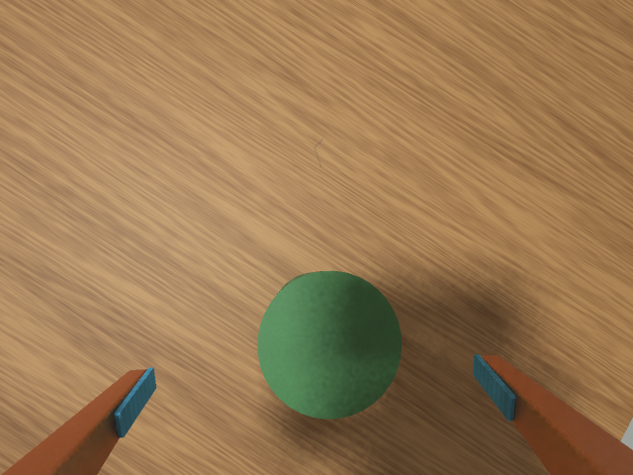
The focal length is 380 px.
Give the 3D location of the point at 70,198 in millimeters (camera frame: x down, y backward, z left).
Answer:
(-18, -174, 113)

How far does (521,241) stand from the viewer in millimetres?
186

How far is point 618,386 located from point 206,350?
197mm

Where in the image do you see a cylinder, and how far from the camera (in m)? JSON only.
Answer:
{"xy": [329, 344], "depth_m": 0.104}

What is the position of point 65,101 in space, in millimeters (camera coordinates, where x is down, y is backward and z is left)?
(-64, -178, 118)

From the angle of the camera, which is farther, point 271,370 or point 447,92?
point 447,92

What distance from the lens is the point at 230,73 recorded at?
0.605 feet

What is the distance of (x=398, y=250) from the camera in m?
0.181

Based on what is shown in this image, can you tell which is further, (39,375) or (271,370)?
(39,375)

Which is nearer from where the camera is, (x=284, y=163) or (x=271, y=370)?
(x=271, y=370)

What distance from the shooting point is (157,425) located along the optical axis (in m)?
0.167

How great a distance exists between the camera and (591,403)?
0.180 meters

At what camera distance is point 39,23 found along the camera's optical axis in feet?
0.593

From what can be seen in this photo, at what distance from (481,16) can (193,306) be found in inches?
8.08

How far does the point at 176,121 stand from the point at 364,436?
171 millimetres

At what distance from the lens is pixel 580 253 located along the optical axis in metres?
0.187

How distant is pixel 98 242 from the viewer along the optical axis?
0.172 meters

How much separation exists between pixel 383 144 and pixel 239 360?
123 mm
